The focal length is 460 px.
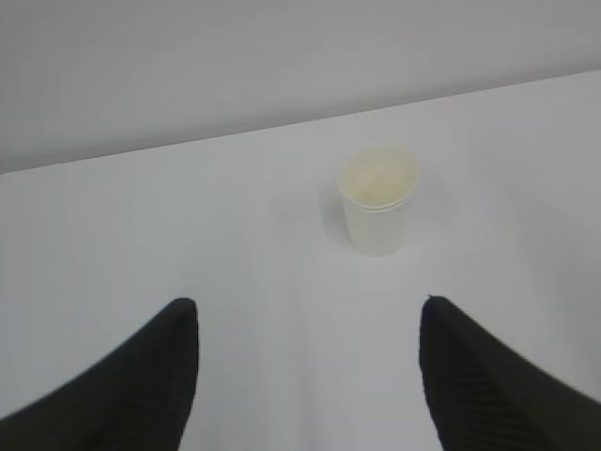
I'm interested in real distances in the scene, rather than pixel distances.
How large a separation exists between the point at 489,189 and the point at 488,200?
1.5cm

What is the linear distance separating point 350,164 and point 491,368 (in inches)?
13.07

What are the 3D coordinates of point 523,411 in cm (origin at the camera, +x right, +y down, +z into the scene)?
(3.5, 3.1, 7.3)

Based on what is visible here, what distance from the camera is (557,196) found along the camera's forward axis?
0.461 meters

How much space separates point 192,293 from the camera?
43.7 cm

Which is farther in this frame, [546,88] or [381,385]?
[546,88]

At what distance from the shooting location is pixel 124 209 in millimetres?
519

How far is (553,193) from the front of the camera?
1.526 feet

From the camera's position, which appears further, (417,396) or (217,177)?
(217,177)

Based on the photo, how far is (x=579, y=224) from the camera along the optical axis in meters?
0.438

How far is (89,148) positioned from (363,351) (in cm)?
44.3

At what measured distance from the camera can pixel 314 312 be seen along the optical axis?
0.410 m

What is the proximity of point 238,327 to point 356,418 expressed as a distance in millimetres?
125

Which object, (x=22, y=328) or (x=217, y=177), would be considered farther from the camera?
(x=217, y=177)

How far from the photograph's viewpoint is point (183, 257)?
46.6cm

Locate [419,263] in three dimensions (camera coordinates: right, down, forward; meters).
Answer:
(0.110, 0.050, 0.430)

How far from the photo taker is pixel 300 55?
535 millimetres

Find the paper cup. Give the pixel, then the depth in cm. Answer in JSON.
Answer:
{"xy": [377, 201], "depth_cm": 39.2}
